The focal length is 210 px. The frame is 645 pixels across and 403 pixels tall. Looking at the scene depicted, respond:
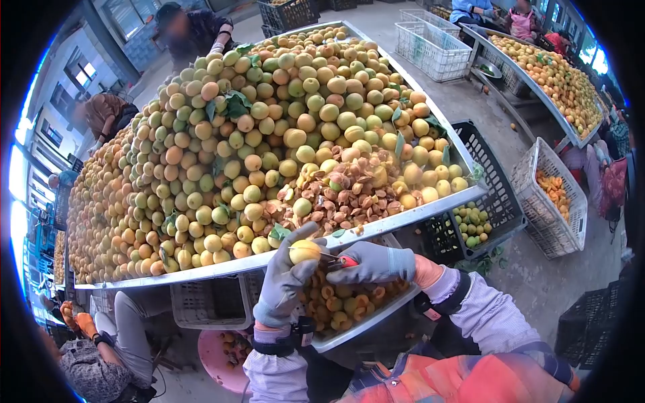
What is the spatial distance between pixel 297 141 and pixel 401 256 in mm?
299

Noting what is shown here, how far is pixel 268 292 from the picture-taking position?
0.26 m

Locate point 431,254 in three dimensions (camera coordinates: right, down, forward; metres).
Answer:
(0.424, 0.213, 0.739)

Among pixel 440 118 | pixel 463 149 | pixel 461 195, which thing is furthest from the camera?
pixel 440 118

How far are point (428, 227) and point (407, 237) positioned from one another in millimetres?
95

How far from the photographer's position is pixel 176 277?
38.2cm

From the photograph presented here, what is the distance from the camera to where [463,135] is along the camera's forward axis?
2.281 feet

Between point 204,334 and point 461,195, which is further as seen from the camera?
point 204,334

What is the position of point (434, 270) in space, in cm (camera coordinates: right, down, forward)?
(15.8, 10.2, 26.2)

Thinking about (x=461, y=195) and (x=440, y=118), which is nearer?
(x=461, y=195)

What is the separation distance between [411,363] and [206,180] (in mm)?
610

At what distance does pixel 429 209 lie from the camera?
35.9cm

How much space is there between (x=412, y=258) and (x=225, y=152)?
0.42 meters

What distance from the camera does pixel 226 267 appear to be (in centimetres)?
37.7

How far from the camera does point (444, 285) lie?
252 millimetres

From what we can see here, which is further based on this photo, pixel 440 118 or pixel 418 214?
pixel 440 118

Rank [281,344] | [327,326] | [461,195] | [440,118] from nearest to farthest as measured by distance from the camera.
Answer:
[281,344], [461,195], [440,118], [327,326]

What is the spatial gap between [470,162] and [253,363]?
1.896ft

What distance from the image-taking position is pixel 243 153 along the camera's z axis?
1.438 feet

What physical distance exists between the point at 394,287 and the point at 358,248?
364mm

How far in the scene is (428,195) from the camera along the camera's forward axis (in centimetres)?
38.4

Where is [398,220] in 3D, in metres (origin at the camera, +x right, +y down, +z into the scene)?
(0.130, 0.034, 0.361)

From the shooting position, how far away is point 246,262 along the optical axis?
379 millimetres
